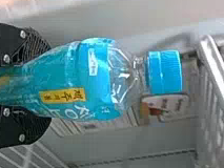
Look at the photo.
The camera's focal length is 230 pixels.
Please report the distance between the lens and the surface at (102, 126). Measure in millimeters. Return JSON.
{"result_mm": 389}

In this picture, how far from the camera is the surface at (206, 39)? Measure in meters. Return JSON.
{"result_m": 0.217}

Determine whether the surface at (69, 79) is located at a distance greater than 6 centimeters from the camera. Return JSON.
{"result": true}

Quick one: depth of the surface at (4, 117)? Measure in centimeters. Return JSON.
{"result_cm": 13.5}

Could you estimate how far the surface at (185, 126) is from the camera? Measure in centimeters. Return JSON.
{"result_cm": 39.4}

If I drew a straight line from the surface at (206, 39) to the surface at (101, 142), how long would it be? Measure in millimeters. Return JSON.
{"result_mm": 289}

